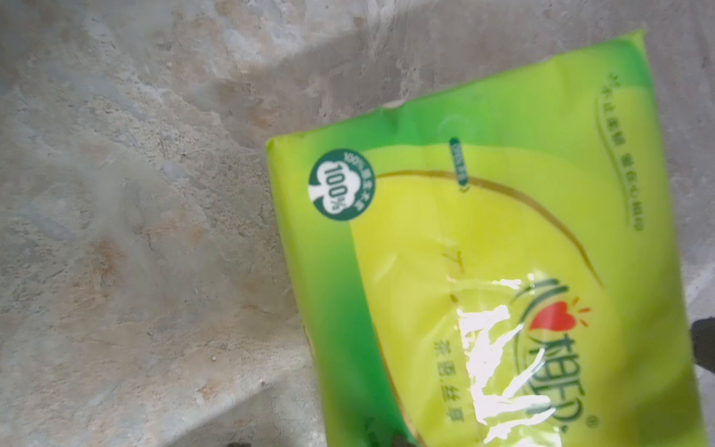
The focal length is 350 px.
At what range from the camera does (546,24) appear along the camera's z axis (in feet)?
0.534

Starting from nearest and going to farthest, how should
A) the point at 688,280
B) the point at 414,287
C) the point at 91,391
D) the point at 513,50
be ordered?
the point at 414,287 < the point at 91,391 < the point at 513,50 < the point at 688,280

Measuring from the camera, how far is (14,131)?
0.112 m

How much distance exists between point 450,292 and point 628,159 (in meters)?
0.056

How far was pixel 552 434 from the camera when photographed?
0.299 feet

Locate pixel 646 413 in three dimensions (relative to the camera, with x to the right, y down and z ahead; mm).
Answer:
(74, 46, 95)

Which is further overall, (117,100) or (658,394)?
(117,100)

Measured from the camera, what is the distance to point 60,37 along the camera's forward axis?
0.117 metres

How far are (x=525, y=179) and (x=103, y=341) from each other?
146 mm

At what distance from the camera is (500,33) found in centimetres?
15.7

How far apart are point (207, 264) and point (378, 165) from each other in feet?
0.252

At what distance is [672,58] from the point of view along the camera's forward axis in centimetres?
17.9

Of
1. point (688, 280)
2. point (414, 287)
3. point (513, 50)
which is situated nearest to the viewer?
point (414, 287)

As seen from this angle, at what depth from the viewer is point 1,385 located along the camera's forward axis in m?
0.109

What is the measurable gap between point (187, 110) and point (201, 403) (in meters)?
0.104

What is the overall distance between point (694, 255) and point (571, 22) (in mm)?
119

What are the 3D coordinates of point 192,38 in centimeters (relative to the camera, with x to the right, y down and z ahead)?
(-6.0, -6.2, 12.7)

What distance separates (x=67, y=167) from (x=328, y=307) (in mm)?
105

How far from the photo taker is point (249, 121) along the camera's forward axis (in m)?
0.132

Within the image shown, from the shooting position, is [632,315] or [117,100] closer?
[632,315]

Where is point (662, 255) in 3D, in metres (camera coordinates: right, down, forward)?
(0.078, 0.008, 0.098)

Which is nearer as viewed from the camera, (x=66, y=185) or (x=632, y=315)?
(x=632, y=315)

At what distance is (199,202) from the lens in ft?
0.416
